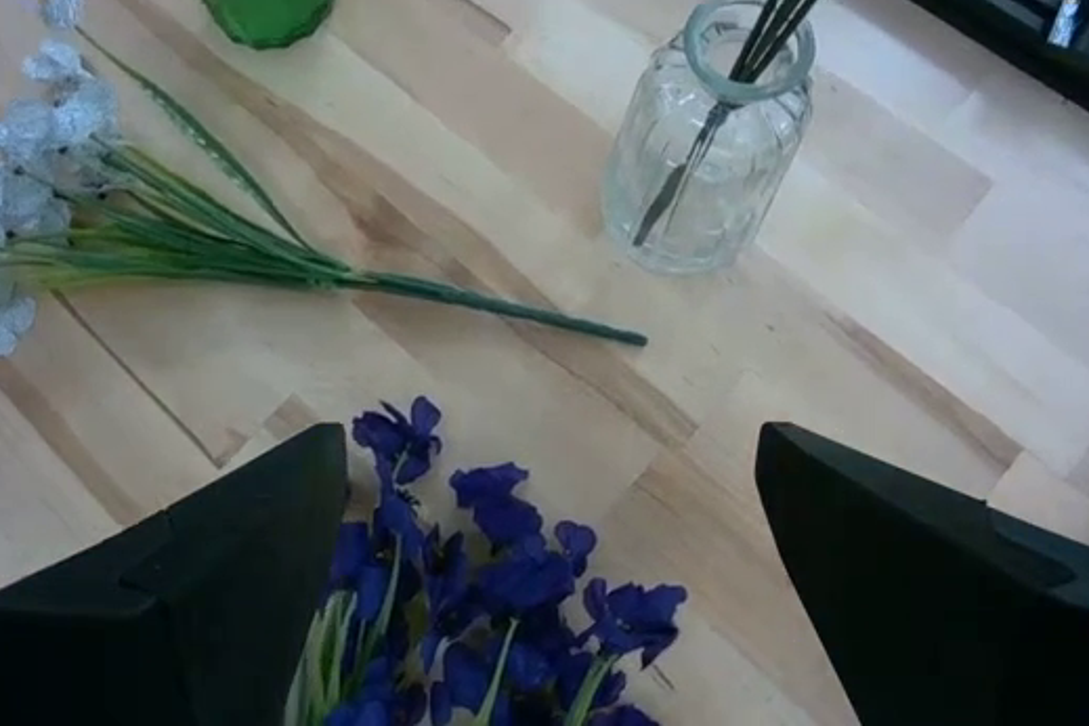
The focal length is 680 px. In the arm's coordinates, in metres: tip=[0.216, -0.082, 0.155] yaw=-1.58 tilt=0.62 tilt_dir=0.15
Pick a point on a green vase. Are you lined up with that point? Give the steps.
Green vase: pixel (267, 5)
Going straight down, the gripper lands at: (578, 495)
Error right in the image ≈ -0.134 m
Error up in the image ≈ 0.214 m
Image right, in the arm's axes = (cos(yaw), sin(yaw)) = (cos(-1.58), sin(-1.58)) = (-0.009, -1.000)
Image up, in the arm's axes = (-sin(yaw), cos(yaw)) = (1.000, -0.009)
Move = error right × image right + error up × image up = -0.134 × (-0.009, -1.000) + 0.214 × (1.000, -0.009) = (0.215, 0.132) m
Target = tip + move = (0.216, -0.082) + (0.215, 0.132) = (0.431, 0.050) m
Length of the move = √(0.215² + 0.132²) = 0.252 m
Lined up (within 0.02 m)? 0.252 ≥ 0.02, so no
